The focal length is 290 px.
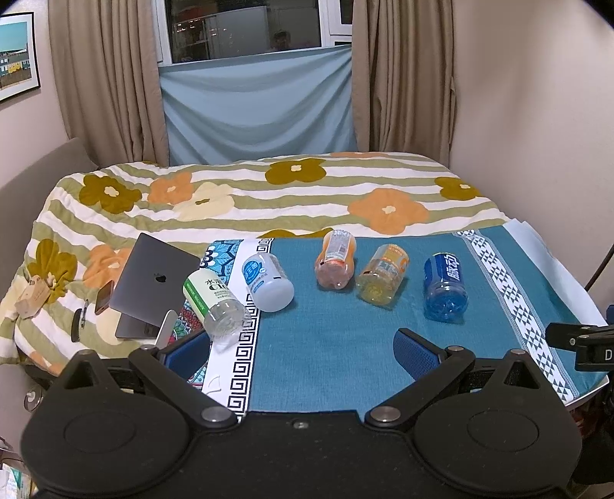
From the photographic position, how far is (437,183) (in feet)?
3.54

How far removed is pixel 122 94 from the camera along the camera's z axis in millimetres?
1075

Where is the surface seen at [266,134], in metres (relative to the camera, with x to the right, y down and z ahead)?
(-0.199, -0.757, 1.511)

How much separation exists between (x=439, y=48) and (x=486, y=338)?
148.2cm

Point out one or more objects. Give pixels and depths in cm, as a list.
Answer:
- grey laptop (155, 280): 66.2 cm
- green-label cup (215, 305): 34.8 cm
- flowered bedspread (288, 196): 103.8 cm
- white cup (269, 282): 37.6 cm

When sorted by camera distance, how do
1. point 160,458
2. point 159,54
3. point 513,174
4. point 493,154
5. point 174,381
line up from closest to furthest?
point 160,458 → point 174,381 → point 513,174 → point 493,154 → point 159,54

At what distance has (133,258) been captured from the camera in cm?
65.1

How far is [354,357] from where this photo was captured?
13.59 inches

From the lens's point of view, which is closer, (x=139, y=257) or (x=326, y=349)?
(x=326, y=349)

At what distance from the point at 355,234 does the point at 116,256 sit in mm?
813

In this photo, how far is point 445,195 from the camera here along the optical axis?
99.0 centimetres

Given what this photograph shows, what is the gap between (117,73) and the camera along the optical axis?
0.99m

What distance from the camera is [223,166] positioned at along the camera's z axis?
1.24m

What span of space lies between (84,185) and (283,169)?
35.31 inches

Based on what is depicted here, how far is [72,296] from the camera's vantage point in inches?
27.73

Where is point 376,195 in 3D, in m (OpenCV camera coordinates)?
(0.276, -0.261, 1.007)

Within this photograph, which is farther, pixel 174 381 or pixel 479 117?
pixel 479 117

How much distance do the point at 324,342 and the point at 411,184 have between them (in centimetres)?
93.1
